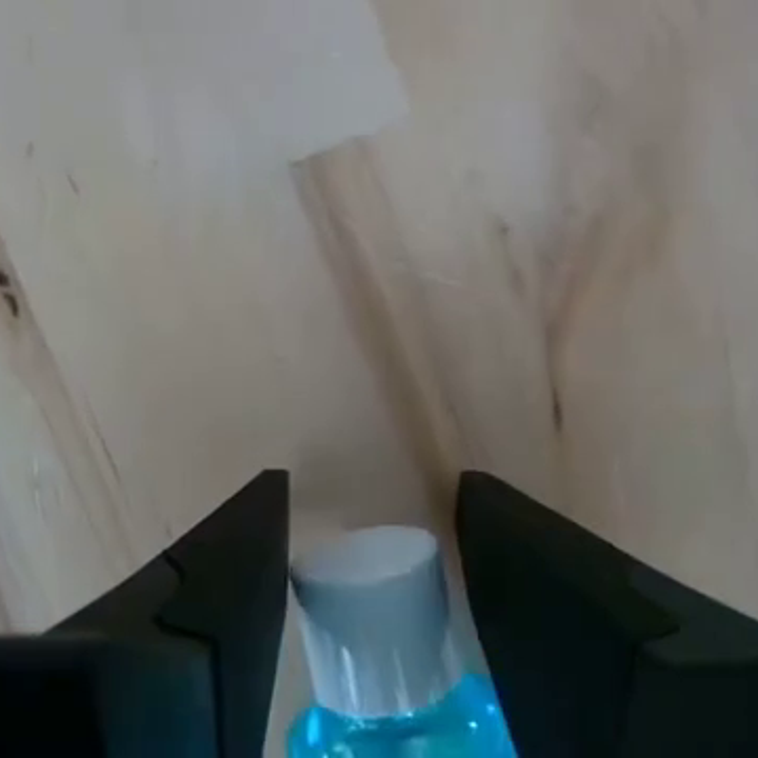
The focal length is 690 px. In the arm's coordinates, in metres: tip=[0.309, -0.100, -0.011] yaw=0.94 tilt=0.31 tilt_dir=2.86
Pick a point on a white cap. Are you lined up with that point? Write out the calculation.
White cap: pixel (367, 580)
Spot straight below the gripper: (375, 493)
Offset right in the image ≈ -0.001 m
Offset up in the image ≈ -0.009 m
Image right, in the arm's axes = (cos(yaw), sin(yaw)) = (cos(0.94), sin(0.94)) = (0.590, 0.808)
Image up, in the arm's axes = (-sin(yaw), cos(yaw)) = (-0.808, 0.590)
Move = offset right × image right + offset up × image up = -0.001 × (0.590, 0.808) + (-0.009) × (-0.808, 0.590) = (0.007, -0.006) m
Goal = tip + move = (0.309, -0.100) + (0.007, -0.006) = (0.316, -0.106) m
Length of the move = √(0.007² + (-0.006)²) = 0.009 m
Lined up (within 0.02 m)? 0.009 < 0.02, so yes
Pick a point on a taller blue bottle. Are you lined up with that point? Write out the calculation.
Taller blue bottle: pixel (401, 708)
Spot straight below the gripper: (375, 493)
Offset right in the image ≈ 0.005 m
Offset up in the image ≈ -0.029 m
Image right, in the arm's axes = (cos(yaw), sin(yaw)) = (cos(0.94), sin(0.94)) = (0.590, 0.808)
Image up, in the arm's axes = (-sin(yaw), cos(yaw)) = (-0.808, 0.590)
Move = offset right × image right + offset up × image up = 0.005 × (0.590, 0.808) + (-0.029) × (-0.808, 0.590) = (0.026, -0.013) m
Goal = tip + move = (0.309, -0.100) + (0.026, -0.013) = (0.335, -0.113) m
Length of the move = √(0.026² + (-0.013)²) = 0.029 m
Lined up (within 0.02 m)? 0.029 ≥ 0.02, so no
